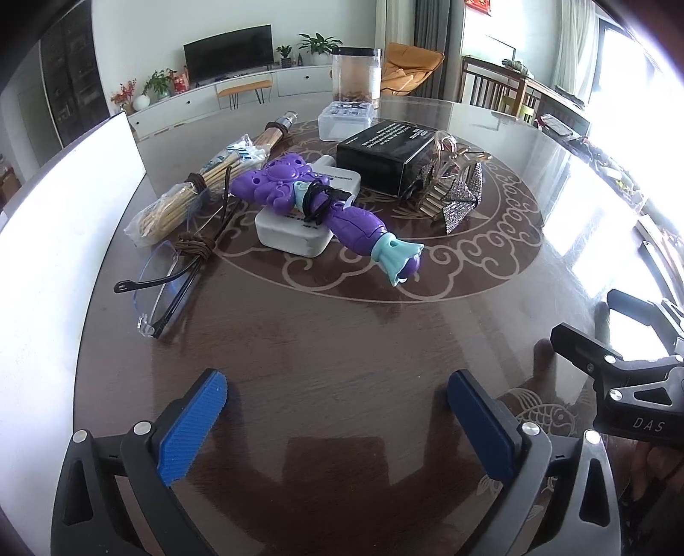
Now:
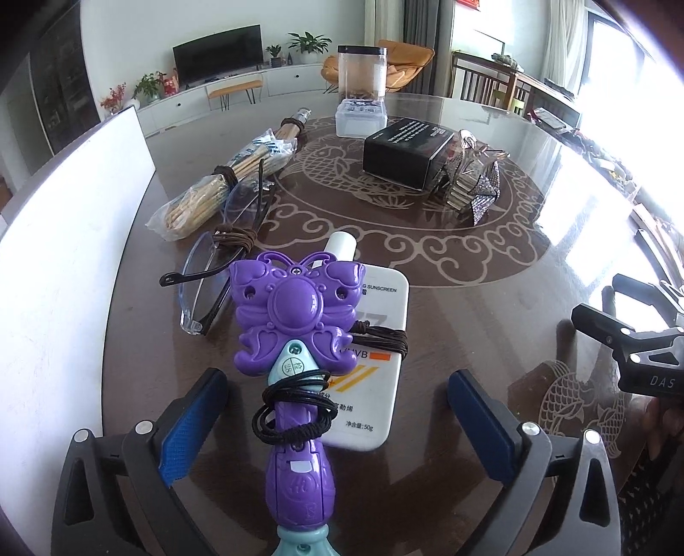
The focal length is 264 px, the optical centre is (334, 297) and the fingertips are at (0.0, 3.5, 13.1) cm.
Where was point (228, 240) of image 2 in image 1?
[189, 248]
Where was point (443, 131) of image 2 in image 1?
[425, 133]
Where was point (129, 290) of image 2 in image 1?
[106, 291]
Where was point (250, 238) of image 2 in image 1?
[207, 247]
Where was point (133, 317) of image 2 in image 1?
[107, 317]
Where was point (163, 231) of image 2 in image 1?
[138, 236]
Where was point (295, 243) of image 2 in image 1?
[251, 252]
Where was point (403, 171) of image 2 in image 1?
[376, 175]
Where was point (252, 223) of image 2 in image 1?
[216, 230]
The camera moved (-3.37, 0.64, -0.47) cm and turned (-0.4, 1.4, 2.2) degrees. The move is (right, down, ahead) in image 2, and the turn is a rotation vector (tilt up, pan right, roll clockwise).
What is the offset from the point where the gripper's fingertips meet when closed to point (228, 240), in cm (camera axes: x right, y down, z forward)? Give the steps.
In image 1: (189, 248)
Lens distortion: too large to triangulate
Depth by eye: about 15.3 cm
Right of the camera: about -6.6 cm
Down from the camera: about -3.5 cm
From the fingertips = (right, down, depth) - fingertips = (-6.6, -3.5, 15.3) - (0.0, 3.5, 13.1) = (-6.6, -7.0, 2.2) cm
Would closing now pinch that exact spot? no
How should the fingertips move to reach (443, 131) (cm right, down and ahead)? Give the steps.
In image 1: (425, 133)
Lens distortion: too large to triangulate
Depth by eye: about 21.7 cm
Right of the camera: about 11.3 cm
Down from the camera: about -17.1 cm
From the fingertips = (right, down, depth) - fingertips = (11.3, -17.1, 21.7) - (0.0, 3.5, 13.1) = (11.3, -20.6, 8.6) cm
Would closing now pinch that exact spot? no
